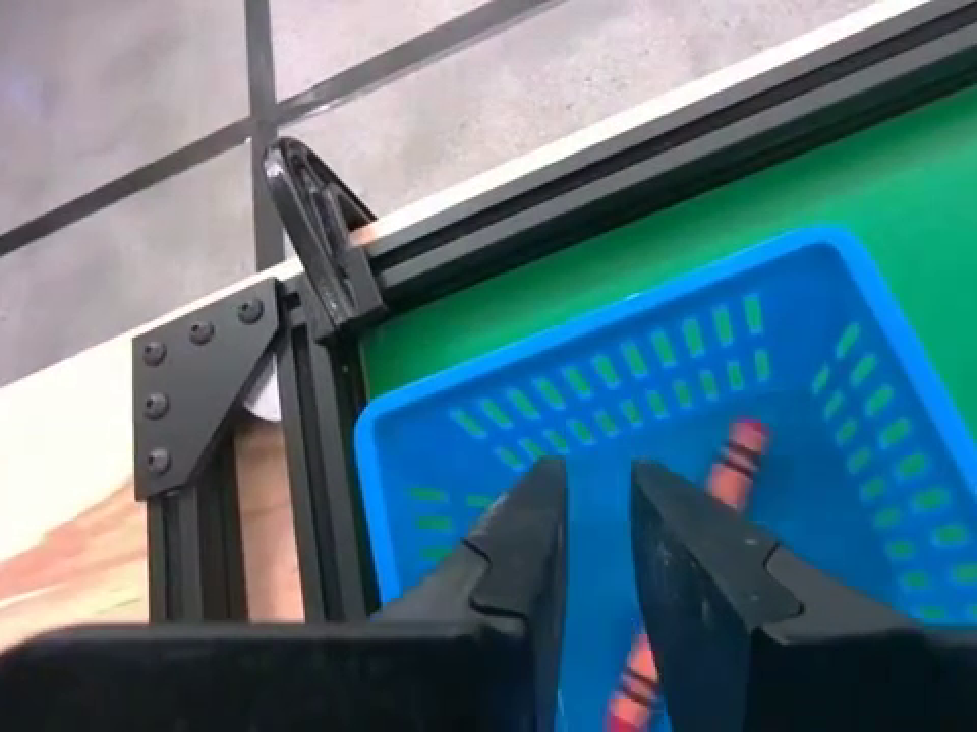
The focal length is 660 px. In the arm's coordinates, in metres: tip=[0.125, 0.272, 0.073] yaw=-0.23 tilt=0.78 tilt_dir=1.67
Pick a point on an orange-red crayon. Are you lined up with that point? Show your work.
Orange-red crayon: pixel (729, 480)
Where the gripper would land if lowered straight down: (666, 544)
Offset right in the picture ≈ 0.019 m
Offset up in the picture ≈ 0.013 m
Picture right, in the arm's axes = (cos(yaw), sin(yaw)) = (cos(-0.23), sin(-0.23)) = (0.974, -0.228)
Picture up, in the arm's axes = (-sin(yaw), cos(yaw)) = (0.228, 0.974)
Move = offset right · picture right + offset up · picture up = 0.019 · (0.974, -0.228) + 0.013 · (0.228, 0.974) = (0.021, 0.008) m
New position = tip + move = (0.125, 0.272) + (0.021, 0.008) = (0.146, 0.280) m
Distance to move = √(0.021² + 0.008²) = 0.022 m
Lined up (within 0.02 m)? 0.022 ≥ 0.02, so no
